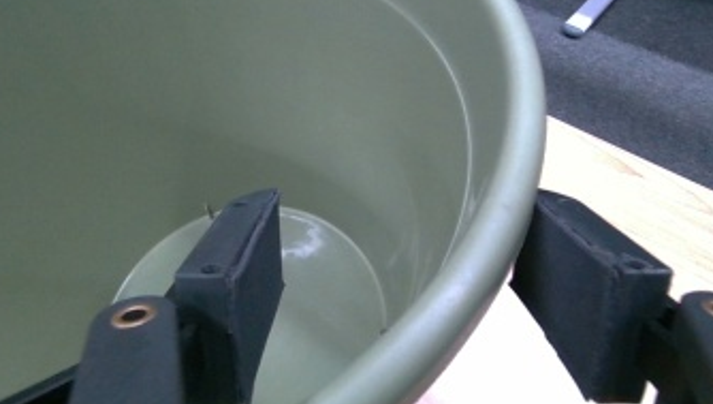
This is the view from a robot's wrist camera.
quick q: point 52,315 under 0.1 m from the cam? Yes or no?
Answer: No.
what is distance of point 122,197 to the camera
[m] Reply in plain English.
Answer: I'd estimate 0.207 m.
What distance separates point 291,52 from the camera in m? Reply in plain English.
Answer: 0.190 m or so.
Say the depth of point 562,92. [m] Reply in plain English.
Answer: 1.346 m, roughly.
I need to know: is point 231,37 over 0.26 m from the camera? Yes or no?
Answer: No.
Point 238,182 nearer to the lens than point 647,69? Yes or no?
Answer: Yes.
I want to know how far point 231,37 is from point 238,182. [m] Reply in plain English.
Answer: Best guess: 0.064 m.
